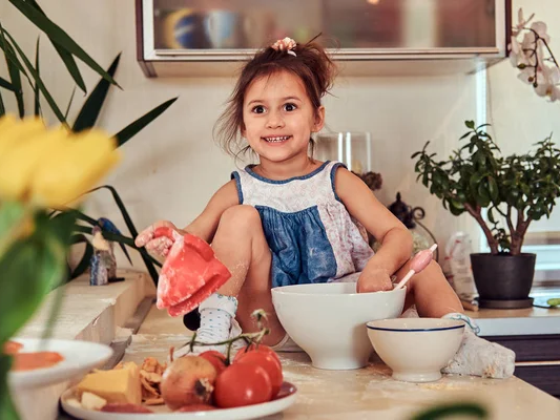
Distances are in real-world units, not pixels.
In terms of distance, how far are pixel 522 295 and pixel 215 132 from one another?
0.93m

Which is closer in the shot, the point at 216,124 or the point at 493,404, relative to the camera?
the point at 493,404

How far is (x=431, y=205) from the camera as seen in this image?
7.94 feet

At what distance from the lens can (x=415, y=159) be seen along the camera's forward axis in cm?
241

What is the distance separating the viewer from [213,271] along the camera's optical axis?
4.04ft

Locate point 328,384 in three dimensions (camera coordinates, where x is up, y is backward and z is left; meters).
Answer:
(-0.24, -1.14, -0.07)

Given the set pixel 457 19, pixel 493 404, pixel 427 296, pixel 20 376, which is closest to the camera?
pixel 20 376

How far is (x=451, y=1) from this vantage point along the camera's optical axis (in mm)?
2080

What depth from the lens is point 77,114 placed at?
2.29m

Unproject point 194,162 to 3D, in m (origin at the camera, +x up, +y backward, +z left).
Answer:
(0.13, -2.36, 0.24)

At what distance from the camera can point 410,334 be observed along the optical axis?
3.61ft

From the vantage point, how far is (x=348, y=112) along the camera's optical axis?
7.80 feet

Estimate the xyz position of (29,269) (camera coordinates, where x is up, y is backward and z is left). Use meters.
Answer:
(-0.02, -0.27, 0.08)

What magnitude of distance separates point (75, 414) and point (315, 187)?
2.79ft

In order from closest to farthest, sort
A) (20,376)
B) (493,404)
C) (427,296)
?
(20,376), (493,404), (427,296)

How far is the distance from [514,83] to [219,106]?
34.1 inches

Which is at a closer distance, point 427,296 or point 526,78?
point 427,296

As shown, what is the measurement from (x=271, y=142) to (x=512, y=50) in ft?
2.66

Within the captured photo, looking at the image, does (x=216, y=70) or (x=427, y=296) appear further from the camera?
(x=216, y=70)

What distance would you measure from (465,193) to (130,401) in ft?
4.19

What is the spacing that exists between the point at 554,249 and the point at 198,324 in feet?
4.55

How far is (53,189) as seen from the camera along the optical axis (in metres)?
0.27

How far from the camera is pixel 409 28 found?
2075 millimetres
